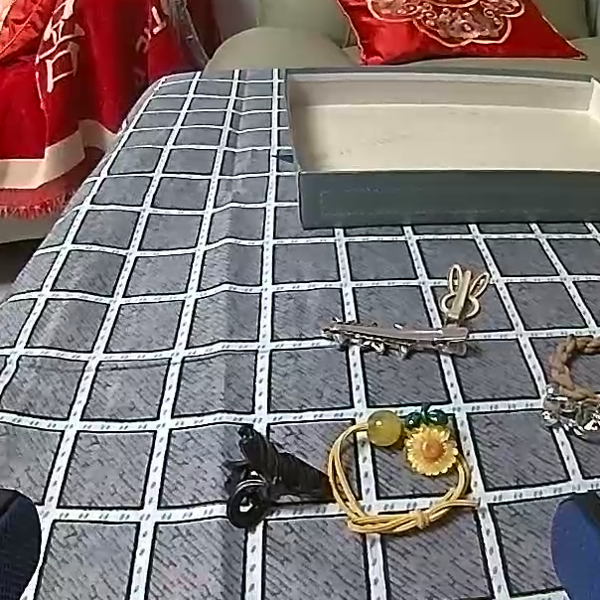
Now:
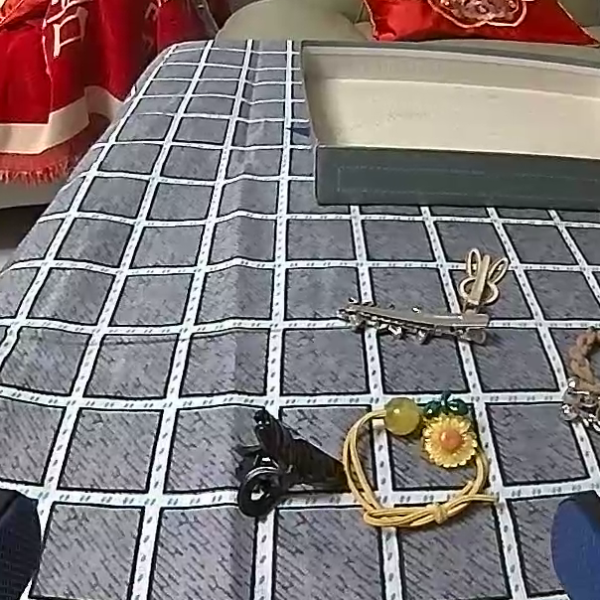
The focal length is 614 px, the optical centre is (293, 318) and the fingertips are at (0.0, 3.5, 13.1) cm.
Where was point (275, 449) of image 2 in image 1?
[261, 463]
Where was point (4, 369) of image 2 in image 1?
[5, 396]
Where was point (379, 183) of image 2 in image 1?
[363, 205]
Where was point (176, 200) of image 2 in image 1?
[166, 230]
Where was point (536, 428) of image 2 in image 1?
[517, 435]
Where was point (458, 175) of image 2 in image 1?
[440, 193]
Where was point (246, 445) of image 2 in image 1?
[234, 460]
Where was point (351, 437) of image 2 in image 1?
[335, 450]
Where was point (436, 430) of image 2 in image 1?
[417, 440]
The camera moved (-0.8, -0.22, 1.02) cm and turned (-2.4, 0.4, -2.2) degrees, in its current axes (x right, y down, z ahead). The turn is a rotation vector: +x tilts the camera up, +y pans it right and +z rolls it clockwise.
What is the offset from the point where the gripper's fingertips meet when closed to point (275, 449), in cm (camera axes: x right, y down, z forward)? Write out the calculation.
In image 1: (261, 463)
Lens distortion: small
With the camera's turn undone = (261, 463) rotated by (2.4, -0.4, 2.2) degrees = (252, 435)
Shift in x = 252 − 275 = -23 px
Pixels from centre = 252 − 293 = -41 px
Depth = (focal length × move right − pixels from centre × move ahead) ÷ shift = (614 × (-0.8) − (-41) × 1.02) ÷ (-23) = (-491.2 − (-41.82)) ÷ (-23) = -449.38 ÷ (-23) = 19.5 cm
Right of the camera = (x − centre x) × depth ÷ focal length = (275 − 293) × 19.5 ÷ 614 = -0.6 cm
Down from the camera = (y − centre y) × depth ÷ focal length = (449 − 318) × 19.5 ÷ 614 = 4.2 cm
Offset = (right, down, depth) − fingertips = (-0.6, 4.2, 19.5) − (0.0, 3.5, 13.1) = (-0.6, 0.7, 6.4) cm
Between the fingers? no
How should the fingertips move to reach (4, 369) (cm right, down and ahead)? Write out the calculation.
In image 1: (5, 396)
Lens distortion: too large to triangulate
Depth by eye ≈ 23.4 cm
Right of the camera ≈ -12.0 cm
Down from the camera ≈ 2.1 cm
Offset = (right, down, depth) − fingertips = (-12.0, 2.1, 23.4) − (0.0, 3.5, 13.1) = (-12.0, -1.4, 10.3) cm
Between the fingers? no
